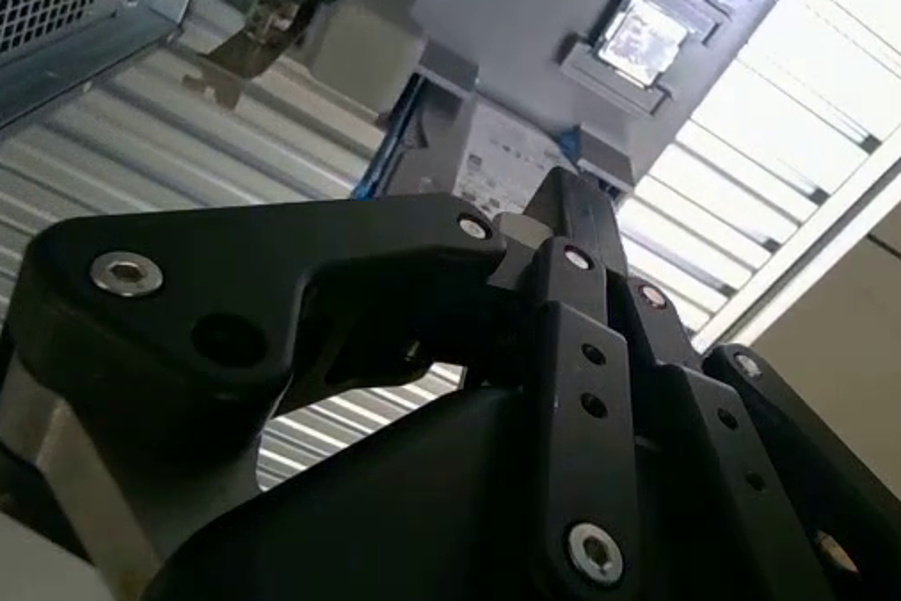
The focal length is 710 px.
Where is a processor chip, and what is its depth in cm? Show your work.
Location: (642, 41)
Endpoints: (620, 74), (662, 11)
Span in the image = √((662 - 620)² + (74 - 11)²) = 76 px
Real span ≈ 3.5 cm
Distance from the camera = focal length × real span / span in the image = 710 × 3.5 / 76 = 32.7 cm
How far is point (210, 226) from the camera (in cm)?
8.3
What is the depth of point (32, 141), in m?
0.385
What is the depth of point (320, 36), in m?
0.212
